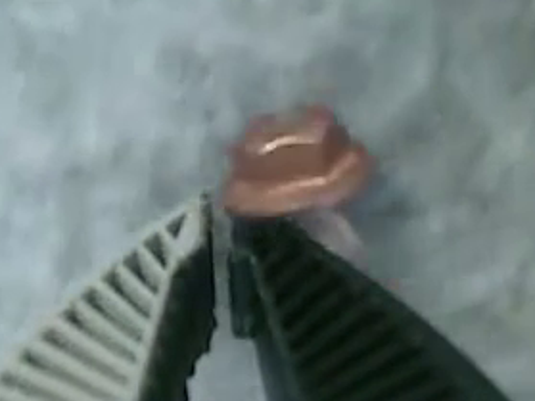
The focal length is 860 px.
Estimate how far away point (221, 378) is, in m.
0.118
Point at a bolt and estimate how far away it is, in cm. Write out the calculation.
Pixel: (292, 167)
Opposite edges: (226, 175), (363, 146)
Size in the image = sqrt((363 - 226)^2 + (175 - 146)^2) = 140 px
Actual size ≈ 1.8 cm
Depth = focal length * actual size / size in the image = 860 * 1.8 / 140 = 11.1 cm
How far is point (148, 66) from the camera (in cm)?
11.1
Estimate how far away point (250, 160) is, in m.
0.105
